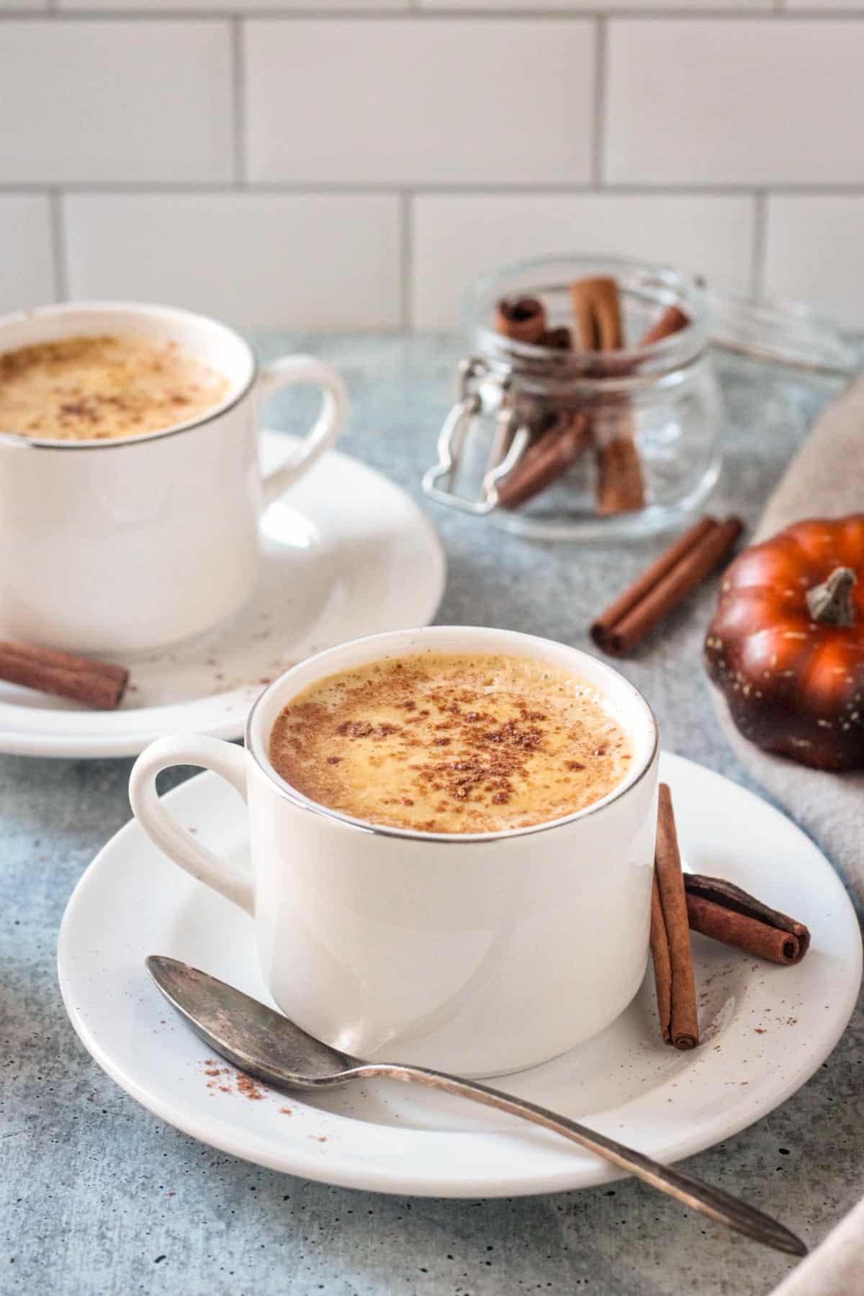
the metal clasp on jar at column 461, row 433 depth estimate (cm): 77.4
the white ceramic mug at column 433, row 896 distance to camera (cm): 47.4
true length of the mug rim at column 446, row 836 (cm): 8.2
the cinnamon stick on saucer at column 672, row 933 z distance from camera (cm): 53.0
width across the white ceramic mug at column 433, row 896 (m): 0.088
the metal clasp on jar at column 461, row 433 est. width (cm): 2.7
